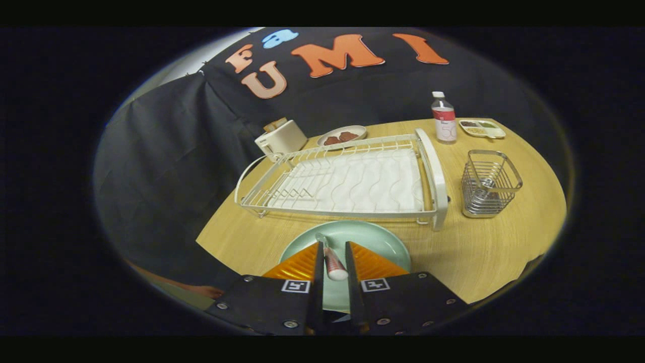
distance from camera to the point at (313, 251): 0.126 metres
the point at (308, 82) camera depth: 0.511 metres
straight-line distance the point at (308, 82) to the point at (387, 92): 0.343 metres
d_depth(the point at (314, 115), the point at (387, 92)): 0.223 metres
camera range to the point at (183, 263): 0.717 metres
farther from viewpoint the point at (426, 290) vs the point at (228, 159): the point at (228, 159)
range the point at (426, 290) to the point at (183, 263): 1.157 metres
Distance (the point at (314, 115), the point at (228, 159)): 0.664 metres
